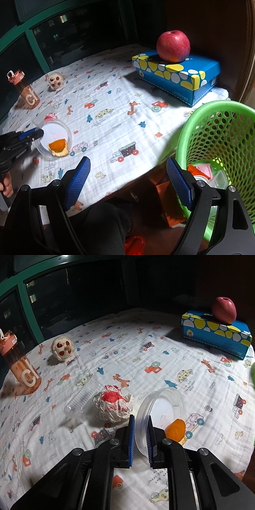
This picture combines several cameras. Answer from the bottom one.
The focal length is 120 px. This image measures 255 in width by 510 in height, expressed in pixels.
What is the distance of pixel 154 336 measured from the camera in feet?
1.255

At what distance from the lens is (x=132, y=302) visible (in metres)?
0.694

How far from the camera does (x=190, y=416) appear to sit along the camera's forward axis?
0.177 m

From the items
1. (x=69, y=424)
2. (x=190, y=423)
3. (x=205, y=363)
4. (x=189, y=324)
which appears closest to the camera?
(x=190, y=423)

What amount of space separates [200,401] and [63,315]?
0.658 meters

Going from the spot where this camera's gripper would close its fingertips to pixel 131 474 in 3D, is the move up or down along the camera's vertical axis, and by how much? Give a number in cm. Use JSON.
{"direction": "down", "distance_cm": 8.6}

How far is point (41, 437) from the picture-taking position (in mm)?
193

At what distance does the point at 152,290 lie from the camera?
0.579 m

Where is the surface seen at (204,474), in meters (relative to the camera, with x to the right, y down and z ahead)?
(0.039, 0.047, 0.039)

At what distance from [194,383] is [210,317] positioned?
0.236 m

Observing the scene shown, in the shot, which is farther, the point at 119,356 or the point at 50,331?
the point at 50,331

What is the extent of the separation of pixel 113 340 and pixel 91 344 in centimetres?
8.8

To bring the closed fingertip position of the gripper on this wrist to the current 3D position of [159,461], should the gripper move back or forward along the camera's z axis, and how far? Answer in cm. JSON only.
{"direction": "back", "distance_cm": 6.9}

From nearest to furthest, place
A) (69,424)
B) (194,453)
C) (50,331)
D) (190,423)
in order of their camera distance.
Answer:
1. (194,453)
2. (190,423)
3. (69,424)
4. (50,331)

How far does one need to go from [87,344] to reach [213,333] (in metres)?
0.434

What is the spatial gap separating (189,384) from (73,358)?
0.361 meters

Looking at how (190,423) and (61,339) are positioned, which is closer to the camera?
(190,423)

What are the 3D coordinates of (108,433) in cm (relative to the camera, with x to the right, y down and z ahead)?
(-3.3, 8.3, 18.5)

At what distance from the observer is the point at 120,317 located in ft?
1.916

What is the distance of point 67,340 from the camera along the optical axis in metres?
0.365

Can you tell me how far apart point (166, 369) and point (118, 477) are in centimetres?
23.3

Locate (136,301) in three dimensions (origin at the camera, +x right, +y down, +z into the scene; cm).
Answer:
(4.5, -55.9, 69.5)

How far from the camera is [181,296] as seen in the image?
0.472 metres

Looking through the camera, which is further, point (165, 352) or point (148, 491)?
point (165, 352)

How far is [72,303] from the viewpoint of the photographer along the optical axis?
0.475 m

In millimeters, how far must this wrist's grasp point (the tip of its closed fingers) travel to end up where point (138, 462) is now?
75

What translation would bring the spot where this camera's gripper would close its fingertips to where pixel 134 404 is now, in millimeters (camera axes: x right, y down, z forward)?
(1, -2, 89)
